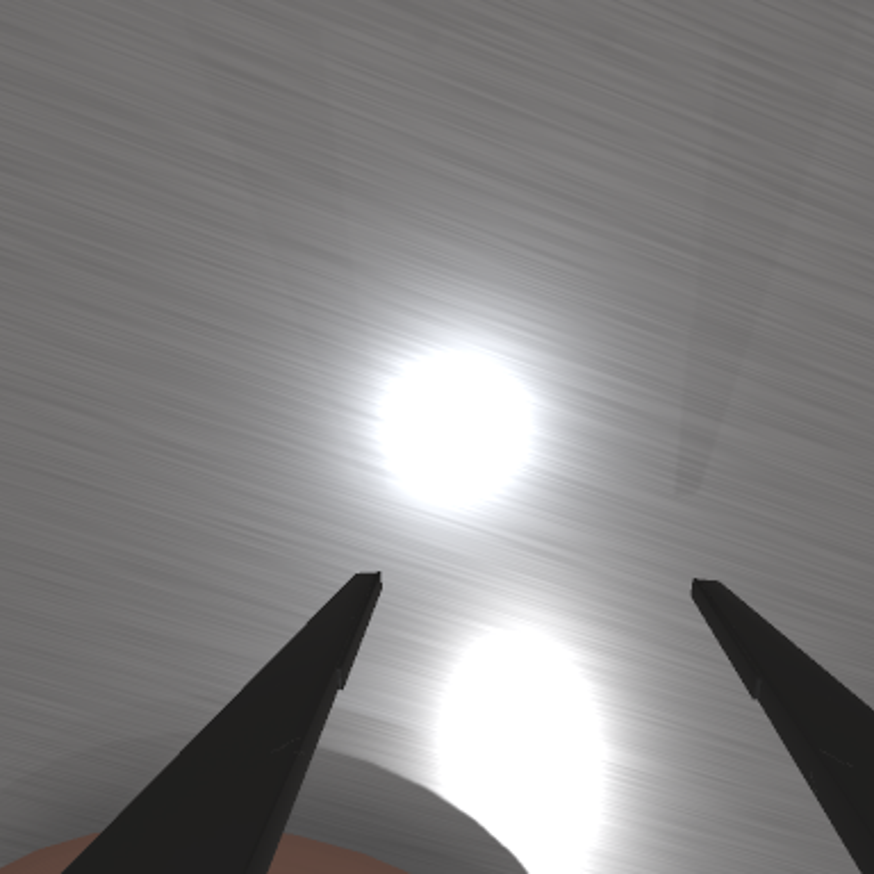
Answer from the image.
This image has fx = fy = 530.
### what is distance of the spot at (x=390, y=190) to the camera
12.2 cm

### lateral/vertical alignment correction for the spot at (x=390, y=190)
Left 3.5 cm; up 9.1 cm

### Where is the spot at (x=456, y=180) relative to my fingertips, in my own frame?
Left 1.9 cm; up 9.3 cm; forward 1.8 cm

